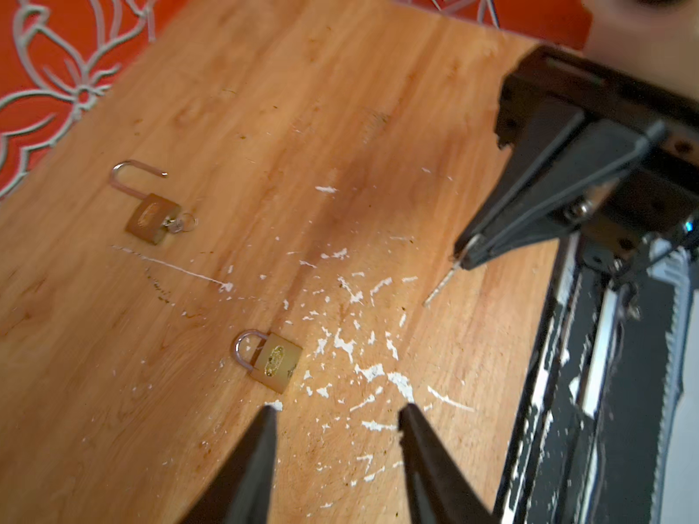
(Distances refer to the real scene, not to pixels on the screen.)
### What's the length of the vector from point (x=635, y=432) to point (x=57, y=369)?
It comes to 62.5 cm.

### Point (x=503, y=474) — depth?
30.4 cm, roughly.

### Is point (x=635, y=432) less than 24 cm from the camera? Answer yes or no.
no

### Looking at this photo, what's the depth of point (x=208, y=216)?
38.8 cm or so.

